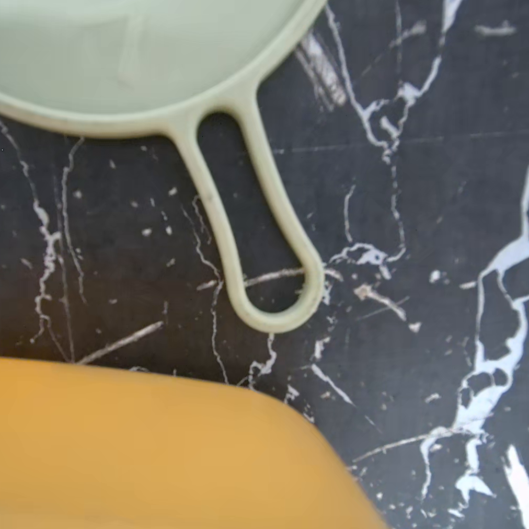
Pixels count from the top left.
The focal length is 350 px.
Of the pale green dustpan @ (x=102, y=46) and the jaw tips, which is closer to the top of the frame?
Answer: The pale green dustpan @ (x=102, y=46).
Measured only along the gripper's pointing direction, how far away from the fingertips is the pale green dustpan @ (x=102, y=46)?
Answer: 1.0 inches.
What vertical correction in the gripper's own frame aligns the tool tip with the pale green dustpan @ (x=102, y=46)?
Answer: 3.9 inches up.
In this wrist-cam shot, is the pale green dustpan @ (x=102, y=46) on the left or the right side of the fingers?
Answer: Left.
